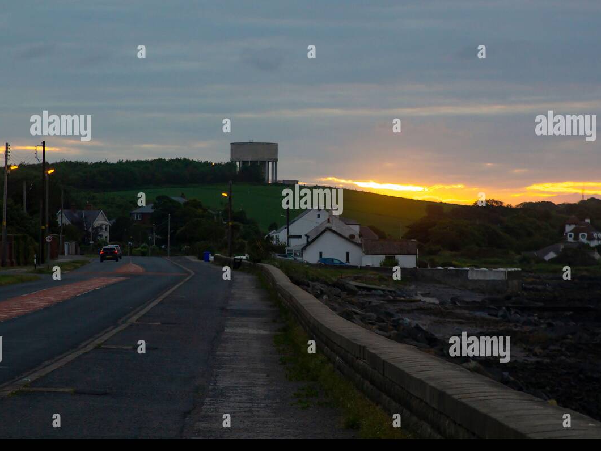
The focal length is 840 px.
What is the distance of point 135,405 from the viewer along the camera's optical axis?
9.63 m

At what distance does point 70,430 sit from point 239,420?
1.81 m

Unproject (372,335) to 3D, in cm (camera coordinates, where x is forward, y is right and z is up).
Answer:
(1191, 102, -157)

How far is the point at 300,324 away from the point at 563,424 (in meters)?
13.1

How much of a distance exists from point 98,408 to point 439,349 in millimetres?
15395

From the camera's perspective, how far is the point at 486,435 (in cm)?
544

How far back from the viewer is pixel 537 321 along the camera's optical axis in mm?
48955

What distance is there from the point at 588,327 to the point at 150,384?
4038cm

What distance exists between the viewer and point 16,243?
212 ft

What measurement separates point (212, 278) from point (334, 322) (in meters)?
31.9

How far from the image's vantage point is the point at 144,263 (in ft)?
249

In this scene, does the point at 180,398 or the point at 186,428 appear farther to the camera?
the point at 180,398

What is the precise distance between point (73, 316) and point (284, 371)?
1015cm

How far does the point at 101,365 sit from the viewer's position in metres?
13.0

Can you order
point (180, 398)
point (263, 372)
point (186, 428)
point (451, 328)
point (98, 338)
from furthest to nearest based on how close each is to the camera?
point (451, 328)
point (98, 338)
point (263, 372)
point (180, 398)
point (186, 428)

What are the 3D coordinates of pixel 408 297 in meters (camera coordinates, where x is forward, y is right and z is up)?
(60.51, 7.83, -5.22)

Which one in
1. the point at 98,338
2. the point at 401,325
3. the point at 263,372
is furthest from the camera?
the point at 401,325

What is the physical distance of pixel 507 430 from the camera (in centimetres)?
515

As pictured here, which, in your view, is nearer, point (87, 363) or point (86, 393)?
point (86, 393)

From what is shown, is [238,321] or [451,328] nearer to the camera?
[238,321]

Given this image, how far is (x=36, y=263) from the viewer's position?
2262 inches

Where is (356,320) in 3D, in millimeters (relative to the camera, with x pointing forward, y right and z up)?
(22992, 1554, -2623)

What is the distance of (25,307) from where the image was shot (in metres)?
24.3
